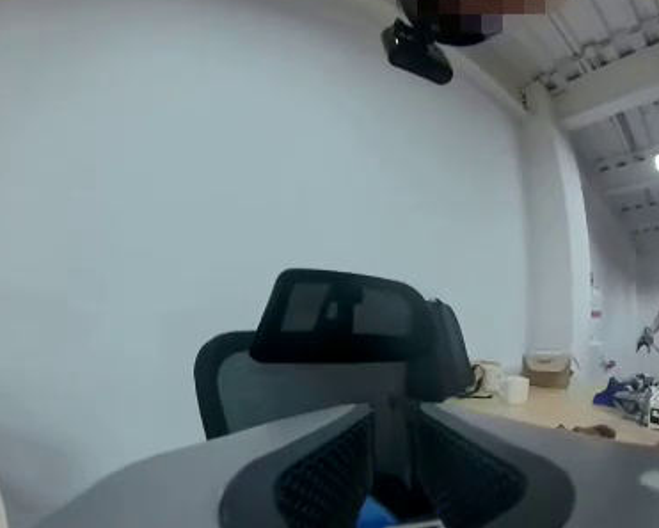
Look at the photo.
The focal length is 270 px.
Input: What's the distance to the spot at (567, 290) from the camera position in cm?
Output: 137.1 cm
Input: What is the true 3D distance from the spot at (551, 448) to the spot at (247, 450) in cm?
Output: 9.1 cm
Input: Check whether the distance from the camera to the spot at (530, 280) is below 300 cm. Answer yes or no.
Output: Yes
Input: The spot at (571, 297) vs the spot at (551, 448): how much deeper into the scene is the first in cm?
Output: 129.1 cm
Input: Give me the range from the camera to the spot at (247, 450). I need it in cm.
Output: 7.0 cm
